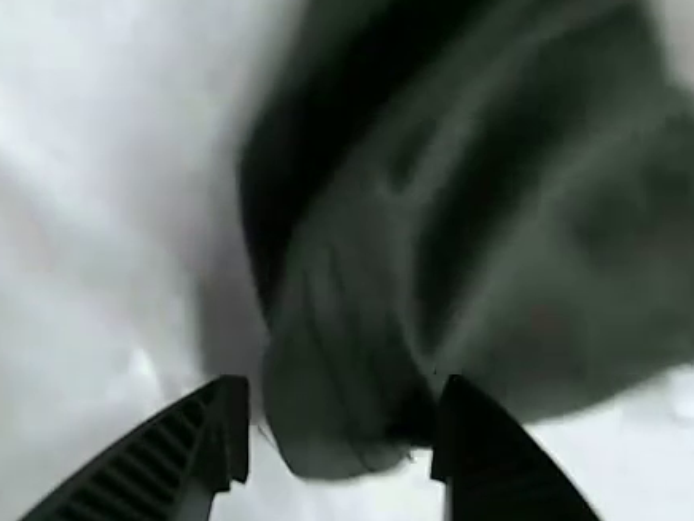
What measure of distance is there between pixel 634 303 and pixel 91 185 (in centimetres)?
10.1

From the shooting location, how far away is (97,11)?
111 mm

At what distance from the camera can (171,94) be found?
0.391 ft

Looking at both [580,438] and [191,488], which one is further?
[580,438]

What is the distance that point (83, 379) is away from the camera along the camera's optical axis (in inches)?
5.56

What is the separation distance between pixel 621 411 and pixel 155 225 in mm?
110

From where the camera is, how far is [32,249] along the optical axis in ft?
0.415

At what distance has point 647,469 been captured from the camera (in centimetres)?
17.7

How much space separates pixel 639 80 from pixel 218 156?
7.1 centimetres

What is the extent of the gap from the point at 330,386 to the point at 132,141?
2.18 inches

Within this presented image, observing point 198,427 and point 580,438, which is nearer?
point 198,427

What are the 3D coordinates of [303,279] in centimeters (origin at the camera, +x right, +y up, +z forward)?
(-0.8, -0.3, 12.5)

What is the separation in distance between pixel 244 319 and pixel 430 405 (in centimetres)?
4.0

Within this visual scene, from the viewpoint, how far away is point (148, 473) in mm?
99

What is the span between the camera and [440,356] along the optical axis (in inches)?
5.18

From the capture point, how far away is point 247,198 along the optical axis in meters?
0.131

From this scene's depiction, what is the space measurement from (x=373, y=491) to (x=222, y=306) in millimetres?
60

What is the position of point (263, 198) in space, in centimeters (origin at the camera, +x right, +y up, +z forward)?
(-1.5, 1.1, 12.9)

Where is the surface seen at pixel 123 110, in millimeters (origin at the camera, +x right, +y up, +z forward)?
(-37, 25, 119)

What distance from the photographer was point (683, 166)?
0.436ft
